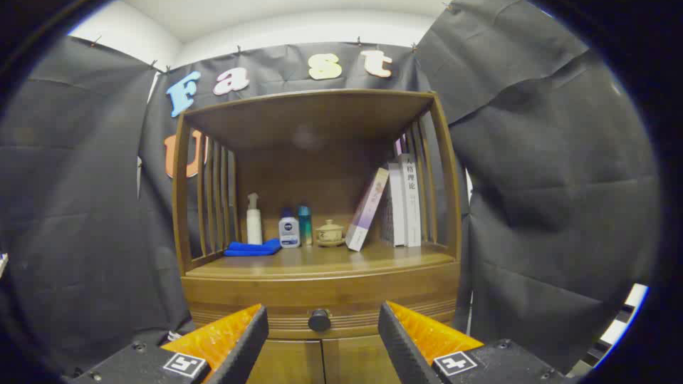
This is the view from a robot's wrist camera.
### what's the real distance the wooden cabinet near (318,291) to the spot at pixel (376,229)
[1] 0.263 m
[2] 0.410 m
[2]

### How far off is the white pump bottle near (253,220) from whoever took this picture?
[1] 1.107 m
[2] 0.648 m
[2]

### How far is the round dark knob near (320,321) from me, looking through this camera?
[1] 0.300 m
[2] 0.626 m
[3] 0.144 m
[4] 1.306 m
[1]

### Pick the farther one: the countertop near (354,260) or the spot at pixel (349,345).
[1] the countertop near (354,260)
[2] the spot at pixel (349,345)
[1]

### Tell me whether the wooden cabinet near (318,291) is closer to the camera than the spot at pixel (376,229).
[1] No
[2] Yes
[2]

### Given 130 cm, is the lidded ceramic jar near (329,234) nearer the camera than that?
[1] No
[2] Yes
[2]

